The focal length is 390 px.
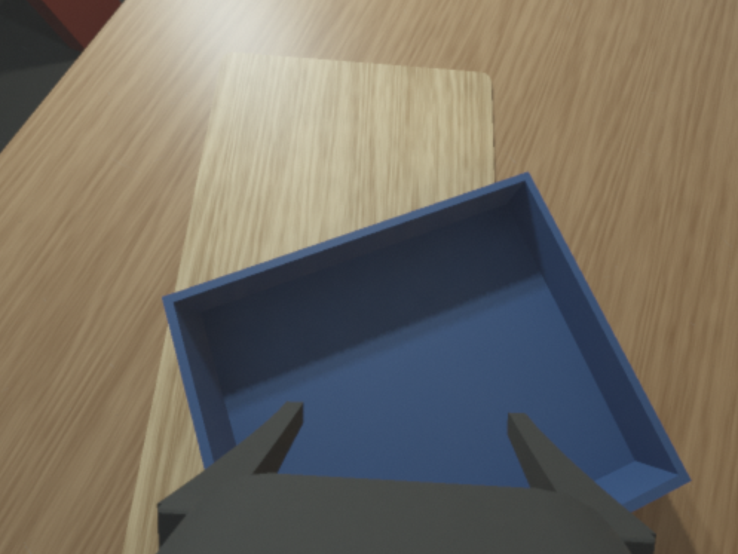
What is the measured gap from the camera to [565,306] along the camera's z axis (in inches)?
10.72

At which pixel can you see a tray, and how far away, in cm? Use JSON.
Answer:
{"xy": [423, 352], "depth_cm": 27.6}

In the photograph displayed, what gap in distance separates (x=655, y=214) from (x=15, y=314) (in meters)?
0.495

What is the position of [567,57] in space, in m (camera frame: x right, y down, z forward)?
(0.189, -0.207, 0.346)

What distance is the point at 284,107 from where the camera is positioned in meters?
0.331

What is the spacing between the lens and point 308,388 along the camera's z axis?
0.889 feet

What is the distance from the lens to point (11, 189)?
31.7cm

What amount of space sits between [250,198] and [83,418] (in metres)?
0.187

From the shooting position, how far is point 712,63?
1.127 feet

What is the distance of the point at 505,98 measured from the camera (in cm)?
33.5

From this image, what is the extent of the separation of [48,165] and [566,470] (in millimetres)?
400

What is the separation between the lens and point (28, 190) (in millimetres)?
317

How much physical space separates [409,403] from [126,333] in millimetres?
205

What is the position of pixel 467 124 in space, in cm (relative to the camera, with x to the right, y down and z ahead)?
(8.7, -13.2, 32.6)

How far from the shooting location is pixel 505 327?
0.915 ft
